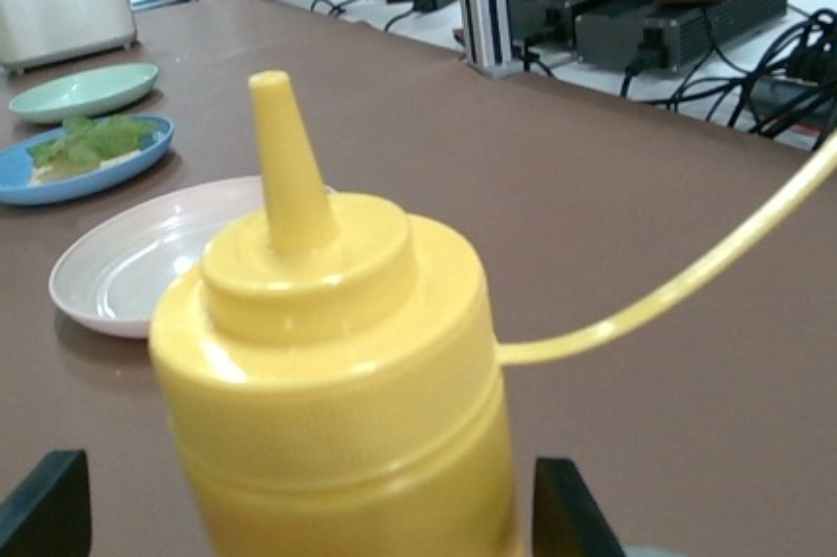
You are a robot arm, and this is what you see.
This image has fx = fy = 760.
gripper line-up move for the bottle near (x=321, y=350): right 0.1 inches; up 1.7 inches
